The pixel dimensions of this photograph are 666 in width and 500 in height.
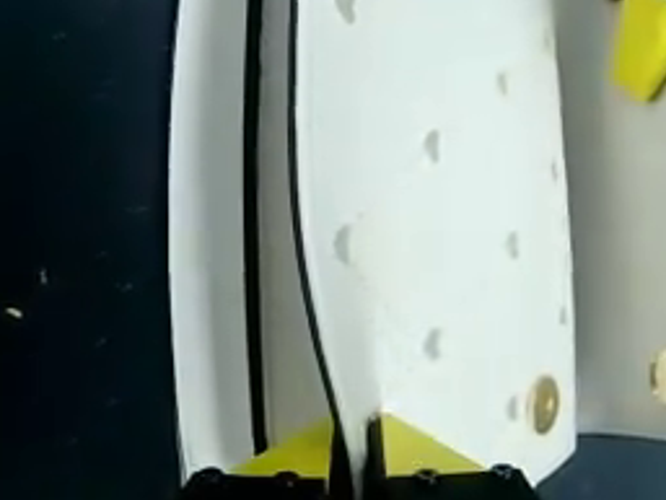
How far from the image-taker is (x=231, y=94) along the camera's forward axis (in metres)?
0.14

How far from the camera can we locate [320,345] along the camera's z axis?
100mm

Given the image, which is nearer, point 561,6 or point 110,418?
point 110,418

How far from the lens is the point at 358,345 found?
0.356 feet

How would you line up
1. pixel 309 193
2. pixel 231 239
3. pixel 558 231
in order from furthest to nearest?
pixel 558 231, pixel 231 239, pixel 309 193

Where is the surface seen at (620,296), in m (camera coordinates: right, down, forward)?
(0.099, 0.018, 0.172)

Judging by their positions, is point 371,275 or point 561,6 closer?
point 371,275

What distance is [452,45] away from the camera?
5.23 inches

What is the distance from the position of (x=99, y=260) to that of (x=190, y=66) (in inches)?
2.21

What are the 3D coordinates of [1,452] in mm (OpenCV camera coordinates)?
(-75, 47, 102)

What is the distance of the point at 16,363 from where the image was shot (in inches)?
4.19

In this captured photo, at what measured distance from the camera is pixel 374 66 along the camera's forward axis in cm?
11.1

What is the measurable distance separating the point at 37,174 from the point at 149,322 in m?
0.04

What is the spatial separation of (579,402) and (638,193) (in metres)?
0.08

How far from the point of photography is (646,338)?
0.535 ft

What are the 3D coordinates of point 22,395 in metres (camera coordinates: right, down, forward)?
(-0.070, 0.034, 0.106)

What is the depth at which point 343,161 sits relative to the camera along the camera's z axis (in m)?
0.10

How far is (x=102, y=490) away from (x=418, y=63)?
0.13m

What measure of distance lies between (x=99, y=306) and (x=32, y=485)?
0.153ft

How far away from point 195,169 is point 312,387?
61mm

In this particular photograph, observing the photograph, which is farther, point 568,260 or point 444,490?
point 568,260

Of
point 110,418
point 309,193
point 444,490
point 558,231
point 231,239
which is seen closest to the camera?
point 444,490

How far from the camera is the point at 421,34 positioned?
0.12 m
